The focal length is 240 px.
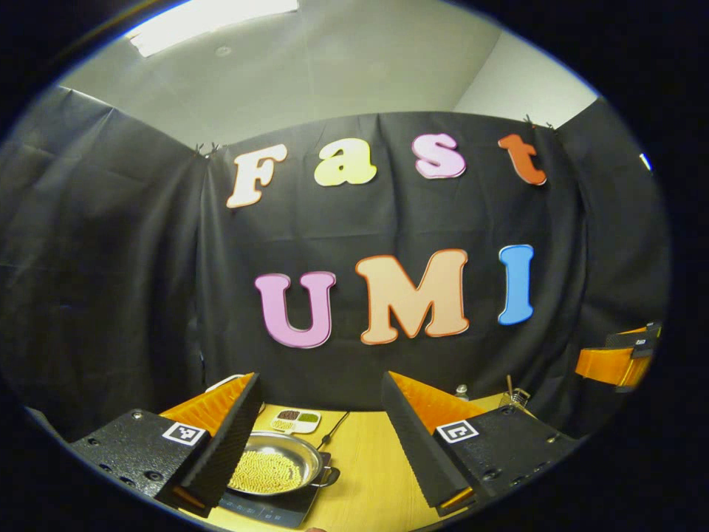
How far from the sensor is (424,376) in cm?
60.6

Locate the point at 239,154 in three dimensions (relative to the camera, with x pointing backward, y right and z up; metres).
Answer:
(-0.746, -0.429, 0.502)

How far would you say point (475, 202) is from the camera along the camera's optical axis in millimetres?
632

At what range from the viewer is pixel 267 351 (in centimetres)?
66.0

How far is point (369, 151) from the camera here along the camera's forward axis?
67.8 centimetres

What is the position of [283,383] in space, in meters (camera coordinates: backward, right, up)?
(-0.644, -0.213, -0.427)

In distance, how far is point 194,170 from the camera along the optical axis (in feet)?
2.421

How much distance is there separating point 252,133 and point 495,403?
1.427 metres

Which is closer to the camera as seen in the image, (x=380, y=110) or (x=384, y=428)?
(x=384, y=428)

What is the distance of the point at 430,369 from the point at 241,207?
0.839 m

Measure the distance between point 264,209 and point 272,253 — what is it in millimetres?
174

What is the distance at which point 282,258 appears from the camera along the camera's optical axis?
0.682 meters

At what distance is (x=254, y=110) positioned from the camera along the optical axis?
78.0 centimetres

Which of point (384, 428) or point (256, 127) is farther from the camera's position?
point (256, 127)

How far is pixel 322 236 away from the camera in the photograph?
675mm

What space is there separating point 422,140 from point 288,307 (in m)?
0.743
